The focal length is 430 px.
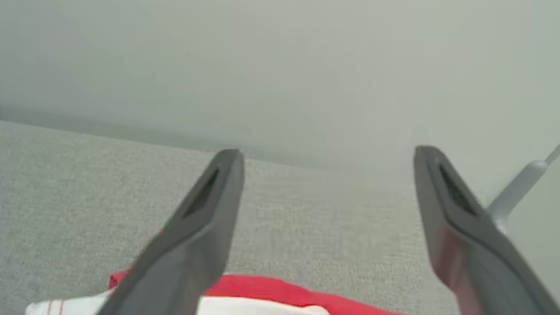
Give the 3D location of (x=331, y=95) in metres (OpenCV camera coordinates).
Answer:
(0.082, -0.096, 0.662)

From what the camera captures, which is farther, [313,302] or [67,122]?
[67,122]

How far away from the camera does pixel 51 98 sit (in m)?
0.664

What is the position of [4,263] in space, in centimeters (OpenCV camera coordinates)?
(-17.6, 6.8, 28.9)

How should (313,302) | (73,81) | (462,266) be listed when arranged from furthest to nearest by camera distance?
(73,81) → (313,302) → (462,266)

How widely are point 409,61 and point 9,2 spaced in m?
0.550

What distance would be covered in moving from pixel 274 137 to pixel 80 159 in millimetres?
383

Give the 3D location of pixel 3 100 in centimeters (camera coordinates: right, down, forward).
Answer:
(-41.6, -8.6, 66.7)

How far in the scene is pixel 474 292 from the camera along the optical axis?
2.80 inches

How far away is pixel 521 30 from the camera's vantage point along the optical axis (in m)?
0.585

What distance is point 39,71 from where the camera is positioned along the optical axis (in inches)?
24.85

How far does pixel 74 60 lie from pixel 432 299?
555mm

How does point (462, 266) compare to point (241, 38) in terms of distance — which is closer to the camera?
point (462, 266)

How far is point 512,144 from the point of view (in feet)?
2.457

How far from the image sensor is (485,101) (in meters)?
0.678

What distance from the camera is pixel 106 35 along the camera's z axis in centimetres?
59.0

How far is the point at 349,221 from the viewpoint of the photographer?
408 millimetres

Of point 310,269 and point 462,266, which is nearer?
point 462,266

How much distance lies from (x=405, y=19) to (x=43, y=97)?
1.793 feet

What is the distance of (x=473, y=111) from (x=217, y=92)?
0.419m

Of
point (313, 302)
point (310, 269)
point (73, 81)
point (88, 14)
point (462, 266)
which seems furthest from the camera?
point (73, 81)

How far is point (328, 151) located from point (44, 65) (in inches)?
17.88

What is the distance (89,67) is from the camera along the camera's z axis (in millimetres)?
626
